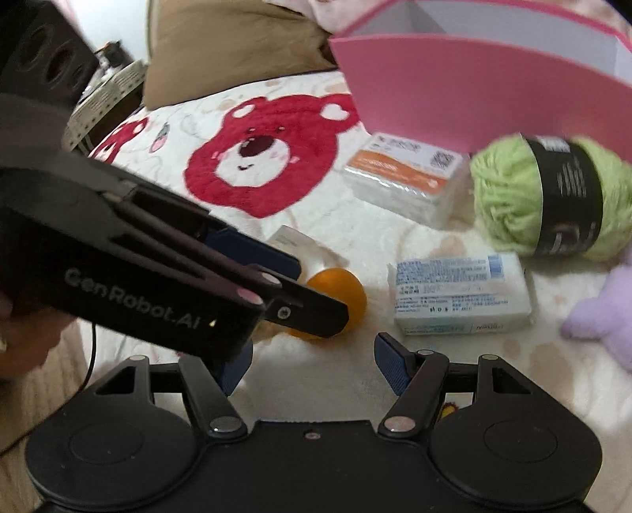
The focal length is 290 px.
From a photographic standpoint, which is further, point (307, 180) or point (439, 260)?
point (307, 180)

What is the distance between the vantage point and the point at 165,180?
14.81 inches

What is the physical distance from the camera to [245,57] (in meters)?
0.404

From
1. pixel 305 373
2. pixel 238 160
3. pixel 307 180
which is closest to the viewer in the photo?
pixel 305 373

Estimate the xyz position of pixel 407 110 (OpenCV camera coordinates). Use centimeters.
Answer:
(8.0, -13.8, 21.3)

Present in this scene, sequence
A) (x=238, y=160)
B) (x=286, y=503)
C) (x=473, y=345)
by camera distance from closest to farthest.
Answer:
(x=286, y=503)
(x=473, y=345)
(x=238, y=160)

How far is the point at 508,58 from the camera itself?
11.6cm

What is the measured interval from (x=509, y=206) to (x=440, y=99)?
0.115 m

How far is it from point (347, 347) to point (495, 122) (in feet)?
0.648

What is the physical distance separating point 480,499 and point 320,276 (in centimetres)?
14.2

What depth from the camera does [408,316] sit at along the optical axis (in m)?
0.153

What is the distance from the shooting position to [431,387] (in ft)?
0.236

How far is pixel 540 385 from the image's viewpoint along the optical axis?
11.6 cm

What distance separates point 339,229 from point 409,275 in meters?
0.078

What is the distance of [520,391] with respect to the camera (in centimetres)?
6.4

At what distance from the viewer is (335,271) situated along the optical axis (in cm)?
16.9

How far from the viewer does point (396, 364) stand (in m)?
0.103

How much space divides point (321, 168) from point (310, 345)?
0.557ft

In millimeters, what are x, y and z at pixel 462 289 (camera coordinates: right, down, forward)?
(83, 9, 147)

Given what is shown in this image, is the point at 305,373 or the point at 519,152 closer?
the point at 519,152

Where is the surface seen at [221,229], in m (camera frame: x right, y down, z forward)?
(-0.050, -0.025, 0.159)

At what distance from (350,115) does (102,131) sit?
1.329m

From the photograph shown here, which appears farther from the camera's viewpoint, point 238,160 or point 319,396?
point 238,160
